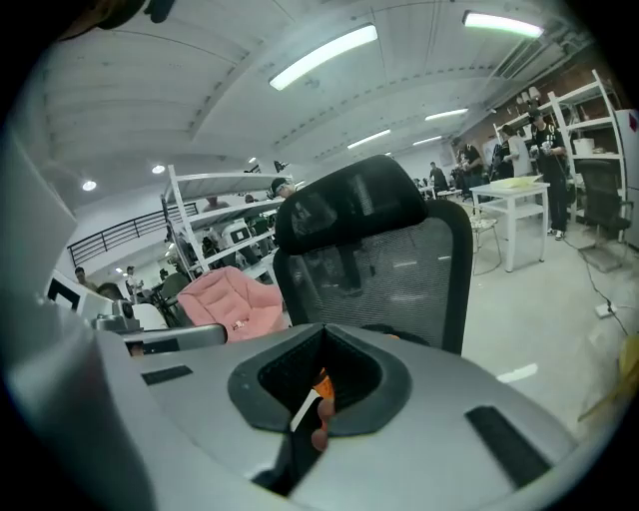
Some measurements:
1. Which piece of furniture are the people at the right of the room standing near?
A white table
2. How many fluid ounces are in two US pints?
There are 32 US fluid ounces in two US pints.
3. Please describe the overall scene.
This is a wide fisheye view of a bright, busy indoor workspace with a pale ceiling, strip lights and a shiny light floor. Office seating, shelving and a table are spread around the room, and several people are in the background. A grey surface with a dark opening fills the foreground.
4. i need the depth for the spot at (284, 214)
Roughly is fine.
Approximately 38 centimeters.
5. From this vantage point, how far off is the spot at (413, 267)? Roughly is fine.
Approximately 32 centimeters.
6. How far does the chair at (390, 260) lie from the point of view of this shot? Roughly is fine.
Approximately 34 centimeters.
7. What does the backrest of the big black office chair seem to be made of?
Black mesh
